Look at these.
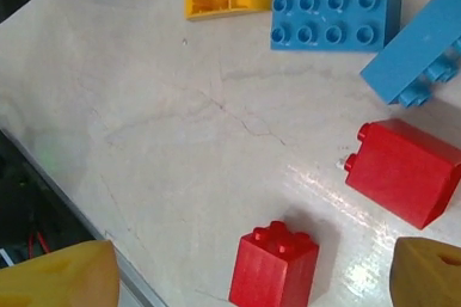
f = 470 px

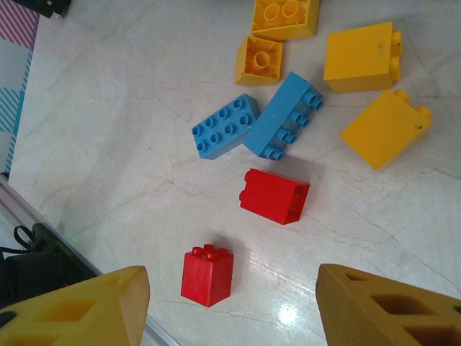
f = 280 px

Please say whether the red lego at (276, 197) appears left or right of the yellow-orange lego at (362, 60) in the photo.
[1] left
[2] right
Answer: 1
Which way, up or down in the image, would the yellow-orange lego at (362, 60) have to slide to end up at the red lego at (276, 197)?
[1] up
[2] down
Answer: 2
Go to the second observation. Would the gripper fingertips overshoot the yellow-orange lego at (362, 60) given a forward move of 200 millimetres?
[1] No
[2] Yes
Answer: 2
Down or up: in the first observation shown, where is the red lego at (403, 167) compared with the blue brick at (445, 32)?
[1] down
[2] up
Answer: 1
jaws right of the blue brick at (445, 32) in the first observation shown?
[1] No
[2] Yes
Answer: 1
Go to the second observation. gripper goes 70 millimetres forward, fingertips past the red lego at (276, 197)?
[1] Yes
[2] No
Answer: 2
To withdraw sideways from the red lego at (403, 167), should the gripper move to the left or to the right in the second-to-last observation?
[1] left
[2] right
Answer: 1
